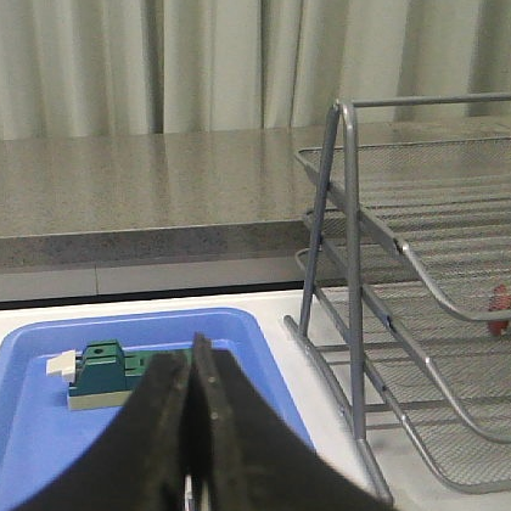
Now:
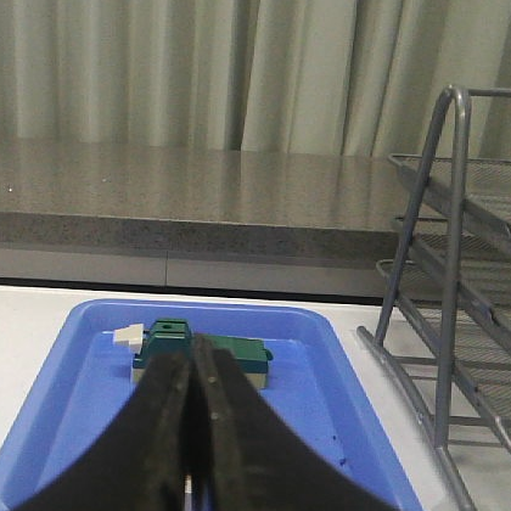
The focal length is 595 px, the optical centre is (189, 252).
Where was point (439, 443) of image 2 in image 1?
[359, 435]
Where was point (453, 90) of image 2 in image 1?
[339, 105]
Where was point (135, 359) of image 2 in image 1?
[70, 387]
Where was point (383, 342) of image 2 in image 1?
[307, 331]
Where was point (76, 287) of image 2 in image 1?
[4, 308]
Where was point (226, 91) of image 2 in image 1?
[141, 75]
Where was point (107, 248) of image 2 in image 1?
[34, 266]
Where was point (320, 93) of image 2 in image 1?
[234, 68]
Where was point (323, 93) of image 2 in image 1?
[237, 68]
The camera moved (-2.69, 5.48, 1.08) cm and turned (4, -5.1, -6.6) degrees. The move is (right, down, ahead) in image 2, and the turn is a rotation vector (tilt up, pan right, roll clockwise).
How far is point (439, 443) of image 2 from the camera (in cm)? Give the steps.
In image 1: (359, 435)
Lens distortion: small
Without the rotation = (359, 435) rotated by (-4, 5.1, 6.6) degrees = (397, 510)
Shift in y = 510 - 443 = 67 px
Pixels from centre = 510 - 252 = 258 px
Depth = (focal length × move down - pixels from centre × move ahead) / shift = (595 × 5.48 - 258 × 1.08) / 67 = (3260.6 - 278.64) / 67 = 2981.96 / 67 = 44.5 cm
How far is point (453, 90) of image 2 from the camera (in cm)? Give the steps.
In image 1: (339, 105)
Lens distortion: small
Without the rotation = (339, 105) rotated by (-4, 5.1, 6.6) degrees = (408, 166)
Shift in y = 166 - 90 = 76 px
Pixels from centre = 166 - 252 = -86 px
Depth = (focal length × move down - pixels from centre × move ahead) / shift = (595 × 5.48 - (-86) × 1.08) / 76 = (3260.6 - (-92.88)) / 76 = 3353.48 / 76 = 44.1 cm
